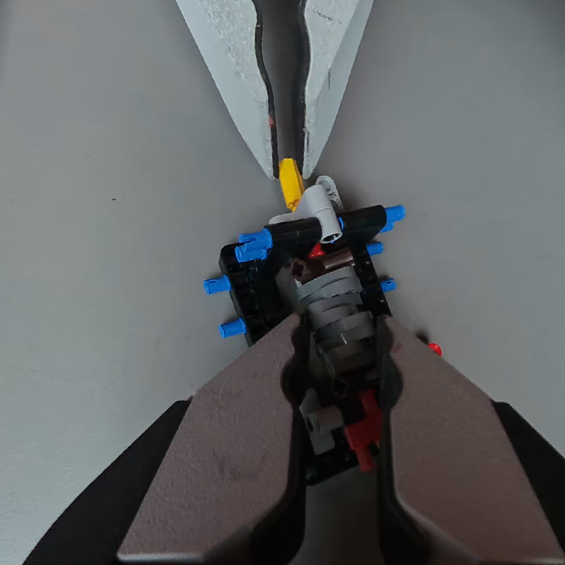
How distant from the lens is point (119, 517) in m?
0.068

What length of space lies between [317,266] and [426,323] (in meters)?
0.065

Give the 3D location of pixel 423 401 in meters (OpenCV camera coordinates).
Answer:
(0.032, 0.027, 0.087)

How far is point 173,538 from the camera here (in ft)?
0.207

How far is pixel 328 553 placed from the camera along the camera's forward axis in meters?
0.135

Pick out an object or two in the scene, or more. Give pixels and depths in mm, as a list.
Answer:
- yellow pin [290, 186]: 154 mm
- small lego assembly [304, 280]: 141 mm
- grey table [61, 237]: 151 mm

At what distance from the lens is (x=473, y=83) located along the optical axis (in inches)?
8.82

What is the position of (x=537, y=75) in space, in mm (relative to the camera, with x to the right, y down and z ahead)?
(143, -112, 240)

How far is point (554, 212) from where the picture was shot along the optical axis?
0.706 ft

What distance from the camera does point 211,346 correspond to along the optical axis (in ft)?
0.495

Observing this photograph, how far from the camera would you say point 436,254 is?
7.38 inches

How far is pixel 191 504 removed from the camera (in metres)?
0.069
